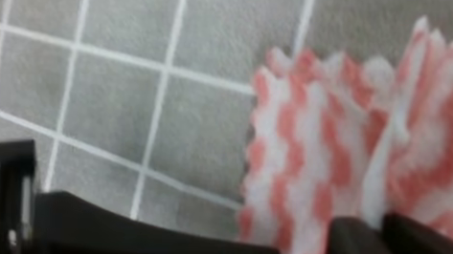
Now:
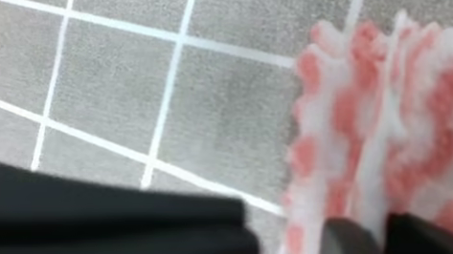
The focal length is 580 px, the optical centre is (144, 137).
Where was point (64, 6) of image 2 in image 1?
[73, 39]
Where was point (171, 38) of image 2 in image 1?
[159, 68]
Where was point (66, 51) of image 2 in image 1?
[75, 77]
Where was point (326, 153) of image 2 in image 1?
[275, 163]
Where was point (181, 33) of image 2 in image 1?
[167, 64]
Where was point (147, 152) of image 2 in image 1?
[140, 161]
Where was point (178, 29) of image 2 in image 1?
[164, 60]
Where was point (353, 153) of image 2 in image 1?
[295, 163]
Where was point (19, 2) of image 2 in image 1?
[36, 36]
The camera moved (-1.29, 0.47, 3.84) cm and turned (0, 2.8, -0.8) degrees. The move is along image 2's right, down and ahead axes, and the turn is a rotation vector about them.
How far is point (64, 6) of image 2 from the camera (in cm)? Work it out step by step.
In image 1: (73, 39)
Lens distortion: small
With the camera's turn undone = (73, 39) rotated by (0, -2.8, 0.8) degrees = (45, 37)
Shift in y = 37 - 6 = 31 px
Pixels from centre = 37 - 137 = -100 px
Depth = (focal length * move down - pixels from centre * move ahead) / shift = (580 * 0.47 - (-100) * 3.84) / 31 = (272.6 - (-384)) / 31 = 656.6 / 31 = 21.2 cm
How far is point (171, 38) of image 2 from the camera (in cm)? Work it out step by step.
In image 1: (159, 68)
Lens distortion: small
With the camera's turn undone = (159, 68) rotated by (0, -2.8, 0.8) degrees = (132, 68)
Shift in x = 132 - 171 = -39 px
Pixels from centre = 132 - 144 = -12 px
Depth = (focal length * move right - pixels from centre * move ahead) / shift = (580 * (-1.29) - (-12) * 3.84) / (-39) = (-748.2 - (-46.08)) / (-39) = -702.12 / (-39) = 18.0 cm
